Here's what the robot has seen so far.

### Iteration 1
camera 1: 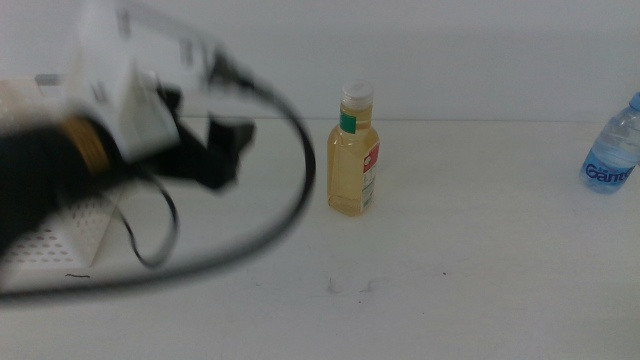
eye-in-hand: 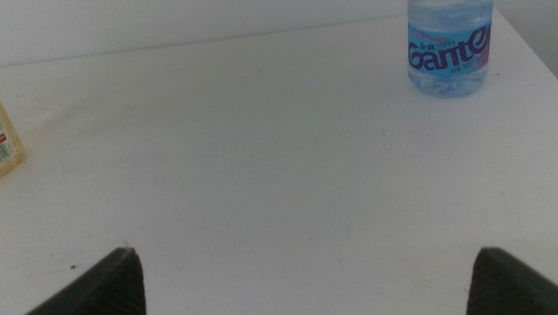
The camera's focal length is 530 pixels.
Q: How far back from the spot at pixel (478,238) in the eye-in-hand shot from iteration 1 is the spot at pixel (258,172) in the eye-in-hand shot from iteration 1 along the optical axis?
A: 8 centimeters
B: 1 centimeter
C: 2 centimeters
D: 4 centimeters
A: A

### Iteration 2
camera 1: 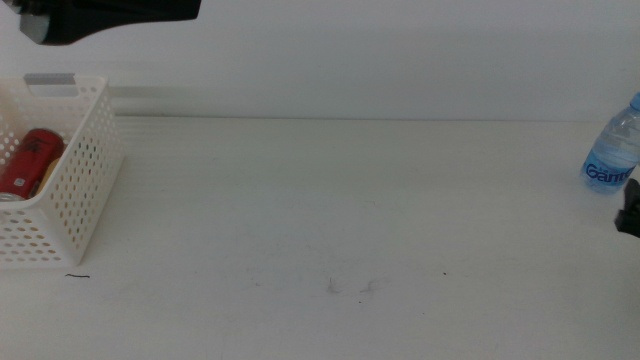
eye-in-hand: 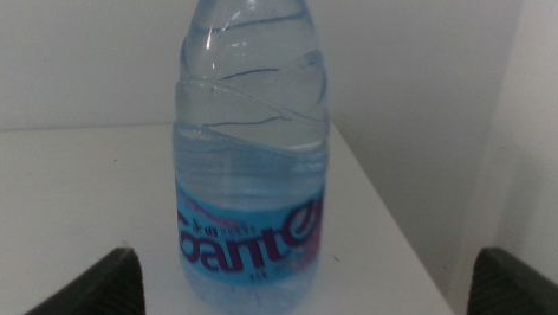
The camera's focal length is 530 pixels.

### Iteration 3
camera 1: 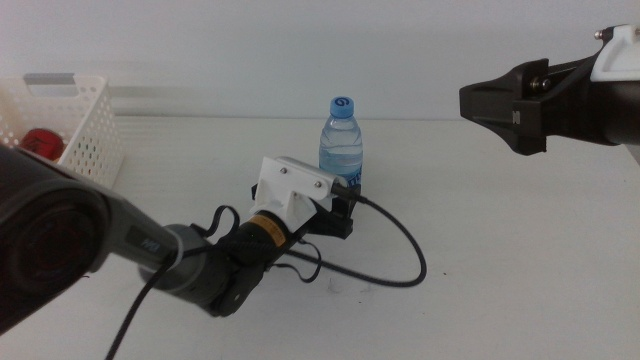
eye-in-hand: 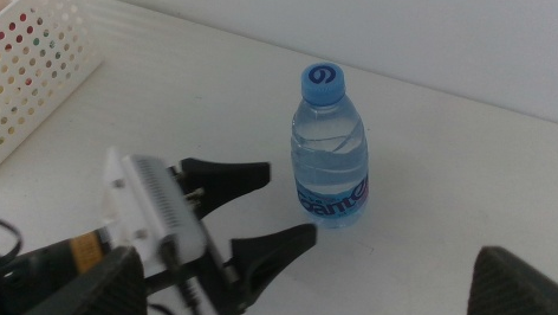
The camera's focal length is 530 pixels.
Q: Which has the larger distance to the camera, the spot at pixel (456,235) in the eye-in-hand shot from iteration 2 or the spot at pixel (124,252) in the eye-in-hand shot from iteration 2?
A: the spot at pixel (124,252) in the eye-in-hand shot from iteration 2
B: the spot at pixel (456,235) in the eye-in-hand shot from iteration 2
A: B
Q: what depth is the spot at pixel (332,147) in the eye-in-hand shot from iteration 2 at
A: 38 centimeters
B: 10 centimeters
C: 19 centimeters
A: A
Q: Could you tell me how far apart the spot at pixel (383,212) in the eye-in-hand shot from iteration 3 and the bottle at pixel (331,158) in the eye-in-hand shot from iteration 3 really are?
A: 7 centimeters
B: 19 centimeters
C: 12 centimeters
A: C
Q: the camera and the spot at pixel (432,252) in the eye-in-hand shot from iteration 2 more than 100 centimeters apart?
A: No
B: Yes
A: A
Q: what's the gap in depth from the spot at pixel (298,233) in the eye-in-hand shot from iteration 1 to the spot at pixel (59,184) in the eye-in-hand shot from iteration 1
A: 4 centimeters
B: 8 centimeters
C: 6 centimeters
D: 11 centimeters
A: B
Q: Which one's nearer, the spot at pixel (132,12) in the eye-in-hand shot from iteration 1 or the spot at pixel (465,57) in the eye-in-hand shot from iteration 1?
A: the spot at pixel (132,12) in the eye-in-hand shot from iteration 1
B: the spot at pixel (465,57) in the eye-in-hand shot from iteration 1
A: B
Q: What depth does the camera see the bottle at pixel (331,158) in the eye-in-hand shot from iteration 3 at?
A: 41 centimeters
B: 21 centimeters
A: A
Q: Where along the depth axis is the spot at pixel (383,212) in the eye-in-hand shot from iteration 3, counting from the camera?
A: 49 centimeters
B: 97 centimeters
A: A
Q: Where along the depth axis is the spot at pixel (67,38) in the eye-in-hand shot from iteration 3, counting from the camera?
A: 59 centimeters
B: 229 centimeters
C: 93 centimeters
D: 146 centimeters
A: A
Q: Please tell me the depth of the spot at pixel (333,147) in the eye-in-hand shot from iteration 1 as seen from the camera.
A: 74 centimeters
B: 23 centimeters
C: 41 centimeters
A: C
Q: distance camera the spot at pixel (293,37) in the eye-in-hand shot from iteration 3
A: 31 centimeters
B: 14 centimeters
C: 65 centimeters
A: C
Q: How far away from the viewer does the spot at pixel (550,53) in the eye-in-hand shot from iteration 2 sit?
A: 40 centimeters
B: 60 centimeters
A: A
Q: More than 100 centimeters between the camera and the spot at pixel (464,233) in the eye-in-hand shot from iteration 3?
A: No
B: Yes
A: A
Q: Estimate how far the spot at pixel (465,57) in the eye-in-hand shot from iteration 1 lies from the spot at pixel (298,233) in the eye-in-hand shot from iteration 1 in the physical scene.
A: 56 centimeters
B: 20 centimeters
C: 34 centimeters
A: B
